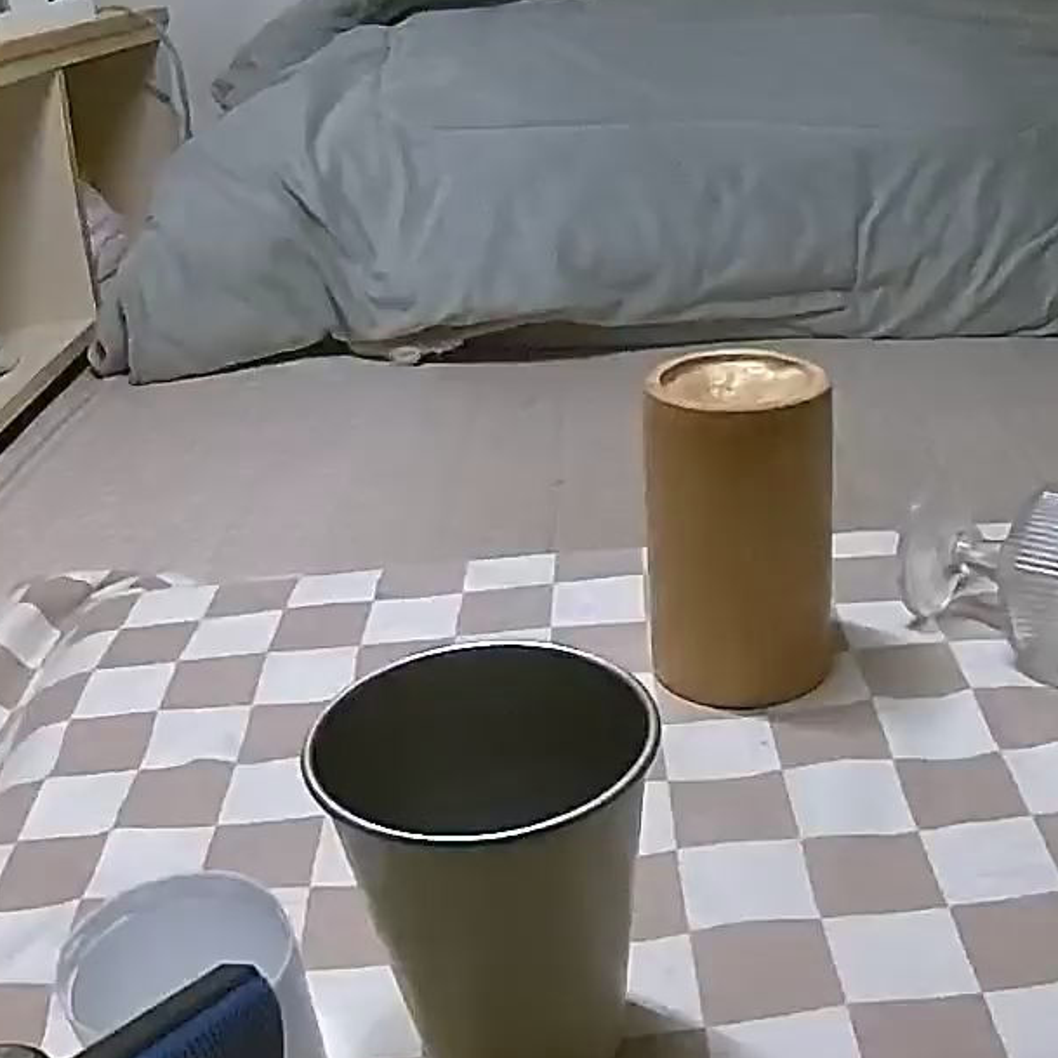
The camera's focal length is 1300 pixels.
<question>Ignore everything else; how wide is the tan cylinder at 735,423, in mm? No need to be exact.</question>
<answer>64mm</answer>
<question>Give me the width of the grey metal cup at 475,784, please. Report lengths in mm. No need to be exact.</question>
<answer>66mm</answer>
<question>depth of the grey duvet
Report lengths in mm. No need to be exact.</question>
<answer>1060mm</answer>
